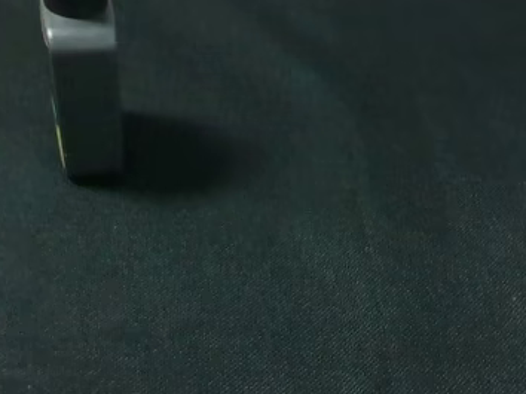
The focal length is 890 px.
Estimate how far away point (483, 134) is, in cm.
58.1
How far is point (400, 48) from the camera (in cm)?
63.8
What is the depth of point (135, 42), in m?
0.614
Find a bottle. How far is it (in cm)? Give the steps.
Position in the image: (78, 23)
Endpoints: (50, 50), (116, 43)
Span in pixels = sqrt((116 - 50)**2 + (50 - 43)**2) = 66 px
Real span ~ 3.3 cm
Depth = focal length * real span / span in pixels = 890 * 3.3 / 66 = 44.5 cm
